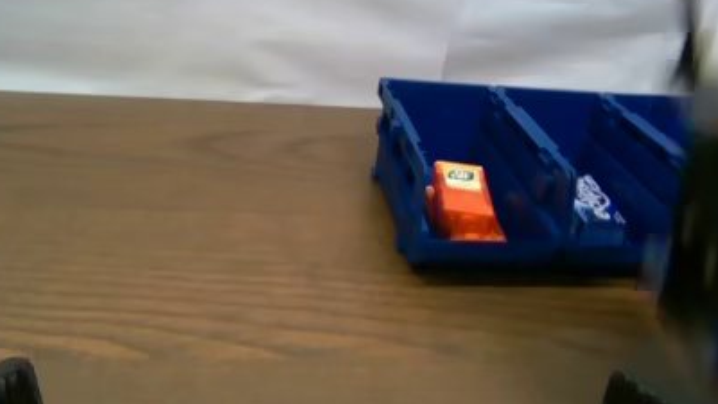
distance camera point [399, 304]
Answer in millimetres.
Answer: 376 millimetres.
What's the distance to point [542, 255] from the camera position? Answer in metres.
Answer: 0.396 metres.
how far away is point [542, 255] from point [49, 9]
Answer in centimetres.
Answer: 49.2 centimetres.
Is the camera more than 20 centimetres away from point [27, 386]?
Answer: No.
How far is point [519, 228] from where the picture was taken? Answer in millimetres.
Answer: 428 millimetres.
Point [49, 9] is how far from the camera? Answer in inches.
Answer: 20.9 inches.
